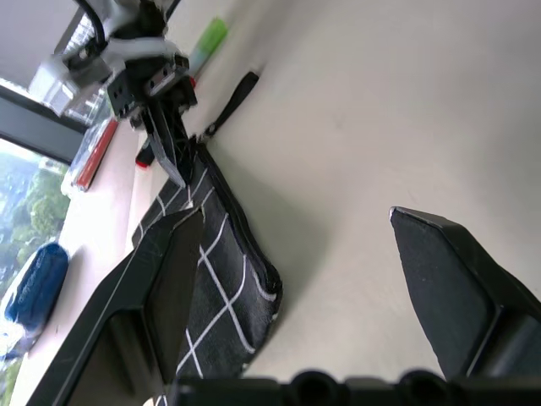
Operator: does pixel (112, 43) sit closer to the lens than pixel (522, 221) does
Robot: no
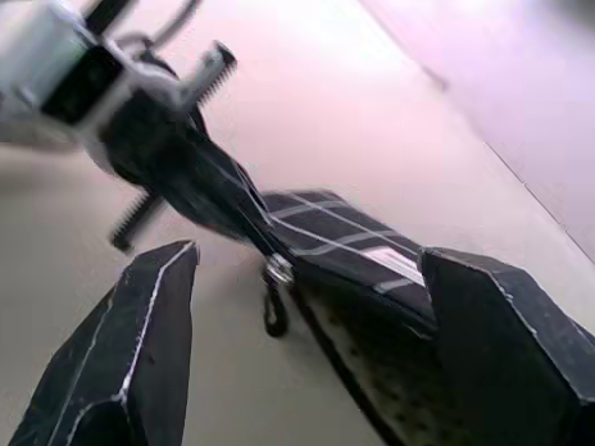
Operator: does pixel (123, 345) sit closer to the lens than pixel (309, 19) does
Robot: yes
